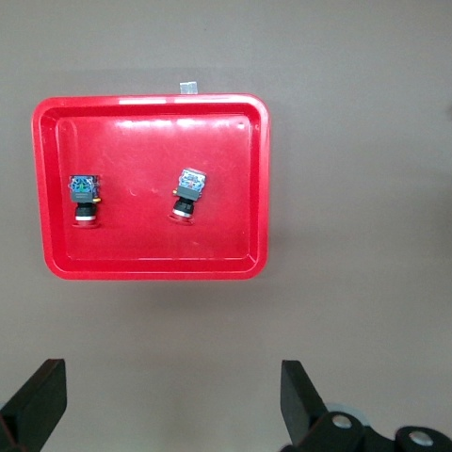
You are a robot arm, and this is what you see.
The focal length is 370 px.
Q: State the lateral offset of the tray at pixel column 158, row 271 with respect to the gripper tips. Measure in centimetres.
A: From here, 4.9 centimetres left.
Q: Ignoring left-right and up-down, how far ahead of the fingers along the gripper's axis is the tray at pixel column 158, row 271 in centimetres?
A: 38.0 centimetres or so.
